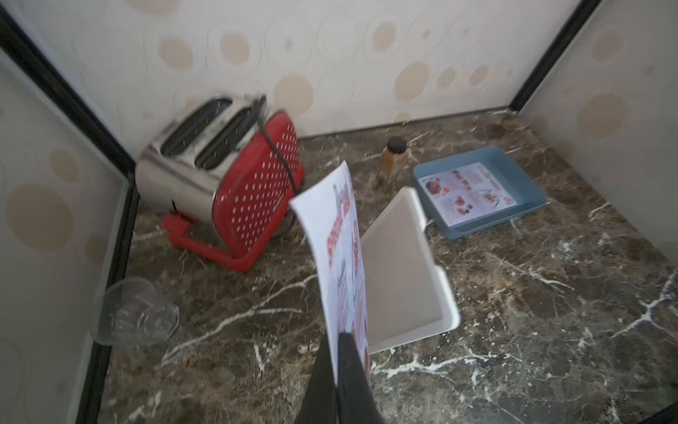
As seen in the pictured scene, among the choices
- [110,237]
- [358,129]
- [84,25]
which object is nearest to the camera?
[84,25]

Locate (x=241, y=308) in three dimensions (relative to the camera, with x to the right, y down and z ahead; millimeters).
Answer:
(-169, 161, 423)

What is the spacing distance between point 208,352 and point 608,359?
682 mm

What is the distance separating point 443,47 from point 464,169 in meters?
0.303

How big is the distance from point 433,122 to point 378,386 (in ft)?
2.207

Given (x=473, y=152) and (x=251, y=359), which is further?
(x=473, y=152)

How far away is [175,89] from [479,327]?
755 mm

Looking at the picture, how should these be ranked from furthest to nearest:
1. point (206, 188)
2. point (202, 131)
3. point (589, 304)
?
point (589, 304) > point (202, 131) > point (206, 188)

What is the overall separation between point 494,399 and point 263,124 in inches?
21.80

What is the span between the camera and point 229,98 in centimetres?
42.0

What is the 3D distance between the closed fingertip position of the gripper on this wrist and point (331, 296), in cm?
2.8

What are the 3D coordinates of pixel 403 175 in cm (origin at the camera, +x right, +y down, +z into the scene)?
(17.3, -8.8, 61.1)

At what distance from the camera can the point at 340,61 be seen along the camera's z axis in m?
0.572

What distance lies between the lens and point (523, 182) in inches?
22.97

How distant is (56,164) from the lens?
1.412 ft

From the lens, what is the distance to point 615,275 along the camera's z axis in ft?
1.624

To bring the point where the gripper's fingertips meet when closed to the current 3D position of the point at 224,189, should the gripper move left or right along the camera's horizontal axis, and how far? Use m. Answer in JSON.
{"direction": "left", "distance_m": 0.155}

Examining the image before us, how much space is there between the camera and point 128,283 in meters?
0.355

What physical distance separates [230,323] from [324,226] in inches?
16.25

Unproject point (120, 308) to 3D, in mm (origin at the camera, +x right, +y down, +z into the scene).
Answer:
(-337, 141, 370)

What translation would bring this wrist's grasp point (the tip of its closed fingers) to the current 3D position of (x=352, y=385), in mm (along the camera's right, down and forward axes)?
(5, -4, -28)

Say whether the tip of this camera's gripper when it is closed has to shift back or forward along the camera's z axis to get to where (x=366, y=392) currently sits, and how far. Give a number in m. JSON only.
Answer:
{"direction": "back", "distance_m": 0.030}

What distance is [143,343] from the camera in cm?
36.5

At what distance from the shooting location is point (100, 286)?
0.466 metres

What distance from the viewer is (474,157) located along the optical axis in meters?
0.626

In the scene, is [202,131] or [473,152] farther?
[473,152]

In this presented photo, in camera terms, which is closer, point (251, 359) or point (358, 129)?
point (251, 359)
